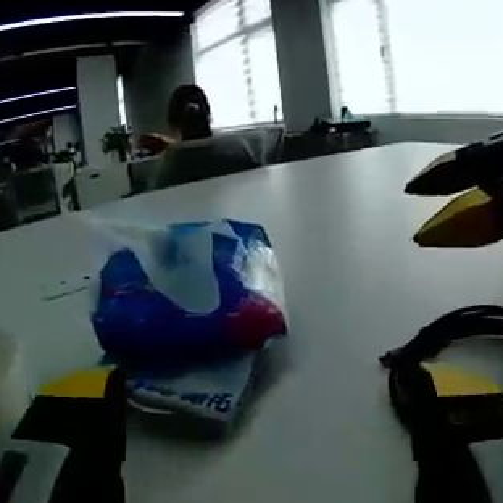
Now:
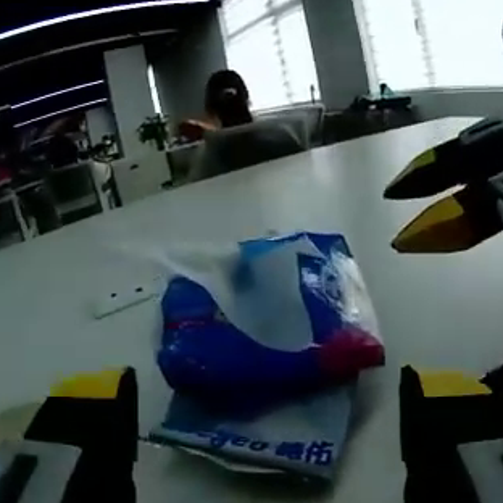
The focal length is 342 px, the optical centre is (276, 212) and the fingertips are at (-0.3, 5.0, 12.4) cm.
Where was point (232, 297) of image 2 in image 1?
[160, 269]
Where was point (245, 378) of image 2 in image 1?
[166, 338]
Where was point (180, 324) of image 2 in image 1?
[115, 293]
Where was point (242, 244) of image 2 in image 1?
[173, 226]
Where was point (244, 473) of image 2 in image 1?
[150, 413]
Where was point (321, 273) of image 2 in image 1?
[235, 252]
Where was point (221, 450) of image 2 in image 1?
[135, 393]
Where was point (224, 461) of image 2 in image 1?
[135, 403]
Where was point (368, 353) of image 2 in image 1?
[271, 321]
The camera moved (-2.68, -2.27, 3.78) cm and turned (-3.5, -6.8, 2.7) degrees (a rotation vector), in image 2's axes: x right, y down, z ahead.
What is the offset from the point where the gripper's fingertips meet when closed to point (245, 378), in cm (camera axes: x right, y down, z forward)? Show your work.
Match in image 1: (166, 338)
Lens distortion: noticeable, but triangulation still works here
With the camera's turn undone = (166, 338) rotated by (3.5, 6.8, -2.7) degrees = (216, 315)
Disparity in y = 315 - 378 = -63 px
Pixels from centre = 315 - 212 = 103 px
Depth = (focal length * move down - pixels from centre * move ahead) / disparity = (342 * (-2.27) - 103 * 3.78) / (-63) = (-776.34 - 389.34) / (-63) = -1165.68 / (-63) = 18.5 cm
Right of the camera ~ -1.8 cm
Down from the camera ~ 9.9 cm
From the fingertips = (right, down, depth) - fingertips = (-1.8, 9.9, 18.5) - (-0.3, 5.0, 12.4) = (-1.5, 4.9, 6.1) cm
Would the fingertips close on that exact spot? no
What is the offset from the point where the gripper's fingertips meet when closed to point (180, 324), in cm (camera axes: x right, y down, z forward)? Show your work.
Match in image 1: (115, 293)
Lens distortion: noticeable, but triangulation still works here
With the camera's turn undone = (115, 293) rotated by (3.5, 6.8, -2.7) degrees = (167, 274)
Disparity in y = 274 - 324 = -50 px
Pixels from centre = 274 - 212 = 62 px
Depth = (focal length * move down - pixels from centre * move ahead) / disparity = (342 * (-2.27) - 62 * 3.78) / (-50) = (-776.34 - 234.36) / (-50) = -1010.7 / (-50) = 20.2 cm
Right of the camera ~ -6.1 cm
Down from the camera ~ 7.1 cm
From the fingertips = (right, down, depth) - fingertips = (-6.1, 7.1, 20.2) - (-0.3, 5.0, 12.4) = (-5.8, 2.1, 7.8) cm
Would the fingertips close on that exact spot? no
